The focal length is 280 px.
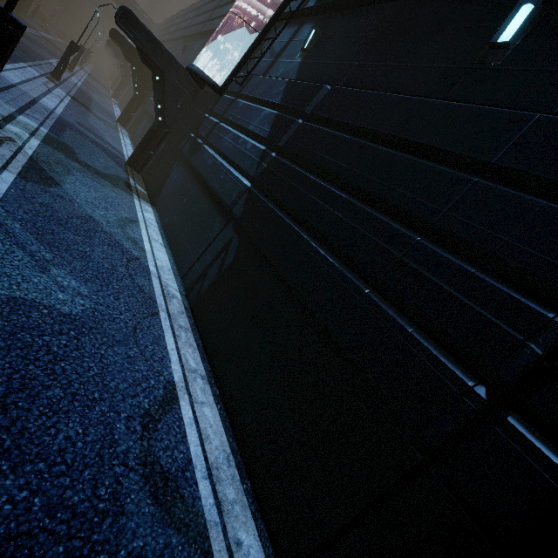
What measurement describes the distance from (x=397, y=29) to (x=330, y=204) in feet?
14.5

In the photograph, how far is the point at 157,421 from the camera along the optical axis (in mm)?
3641

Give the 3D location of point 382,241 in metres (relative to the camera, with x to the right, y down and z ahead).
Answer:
(1.43, -0.52, 3.85)

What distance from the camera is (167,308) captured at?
5.94 metres

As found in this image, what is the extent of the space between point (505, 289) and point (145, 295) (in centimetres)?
581

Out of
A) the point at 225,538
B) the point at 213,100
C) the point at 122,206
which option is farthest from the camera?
the point at 213,100

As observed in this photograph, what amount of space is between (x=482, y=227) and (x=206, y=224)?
20.8 feet

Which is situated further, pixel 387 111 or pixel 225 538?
pixel 387 111

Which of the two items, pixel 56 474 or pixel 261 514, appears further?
pixel 261 514

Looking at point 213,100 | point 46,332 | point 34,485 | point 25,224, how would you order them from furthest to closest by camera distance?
point 213,100, point 25,224, point 46,332, point 34,485

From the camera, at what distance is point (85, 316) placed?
4176 millimetres

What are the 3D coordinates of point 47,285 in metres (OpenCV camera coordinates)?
(-3.43, 0.10, 4.13)

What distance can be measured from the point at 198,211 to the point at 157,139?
279 inches

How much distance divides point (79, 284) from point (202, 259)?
9.46ft

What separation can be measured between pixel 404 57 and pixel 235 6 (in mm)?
14640

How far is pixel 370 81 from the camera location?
5699 mm

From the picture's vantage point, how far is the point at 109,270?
18.1 ft

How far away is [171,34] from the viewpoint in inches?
1063

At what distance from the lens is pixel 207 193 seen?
27.6 feet

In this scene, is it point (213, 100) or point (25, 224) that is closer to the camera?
point (25, 224)

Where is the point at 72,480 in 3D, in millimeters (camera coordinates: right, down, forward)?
(-1887, 1847, 2553)

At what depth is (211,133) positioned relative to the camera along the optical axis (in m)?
9.61

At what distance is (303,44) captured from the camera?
8133 mm
